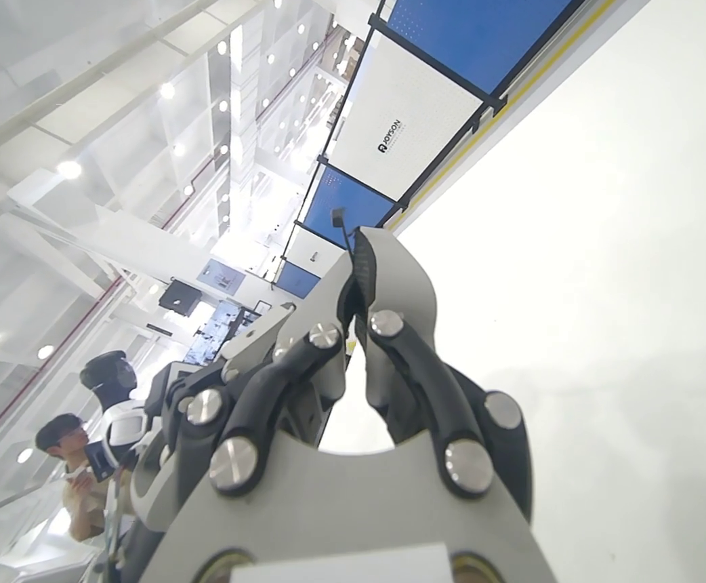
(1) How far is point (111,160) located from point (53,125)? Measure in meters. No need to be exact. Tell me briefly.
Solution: Measured point to point, point (111,160) and point (53,125) are 1.05 meters apart.
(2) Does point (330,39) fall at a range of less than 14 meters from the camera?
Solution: yes
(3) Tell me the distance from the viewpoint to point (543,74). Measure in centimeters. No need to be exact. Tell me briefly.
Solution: The depth of point (543,74) is 166 centimeters.
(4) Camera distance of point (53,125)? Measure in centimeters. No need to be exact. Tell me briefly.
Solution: The depth of point (53,125) is 404 centimeters.
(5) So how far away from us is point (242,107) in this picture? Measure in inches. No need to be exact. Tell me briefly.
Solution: Relative to the camera, point (242,107) sits at a depth of 254 inches.
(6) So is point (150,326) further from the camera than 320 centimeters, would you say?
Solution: yes
